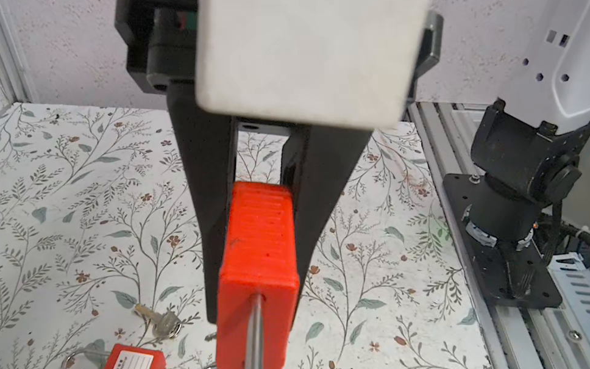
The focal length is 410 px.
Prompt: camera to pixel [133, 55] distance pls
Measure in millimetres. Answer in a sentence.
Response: The distance from the camera to pixel [133, 55] is 131 millimetres.

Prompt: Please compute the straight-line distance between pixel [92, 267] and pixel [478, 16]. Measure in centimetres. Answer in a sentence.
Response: The direct distance between pixel [92, 267] and pixel [478, 16] works out to 65.4 centimetres.

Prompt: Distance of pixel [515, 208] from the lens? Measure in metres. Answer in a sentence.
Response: The estimated depth of pixel [515, 208] from the camera is 0.453 metres.

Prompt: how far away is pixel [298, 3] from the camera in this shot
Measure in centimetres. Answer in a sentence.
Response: Pixel [298, 3] lies at roughly 6.6 centimetres from the camera.

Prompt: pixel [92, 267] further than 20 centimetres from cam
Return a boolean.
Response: True

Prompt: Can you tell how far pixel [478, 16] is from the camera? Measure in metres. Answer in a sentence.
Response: From where the picture was taken, pixel [478, 16] is about 0.693 metres away.

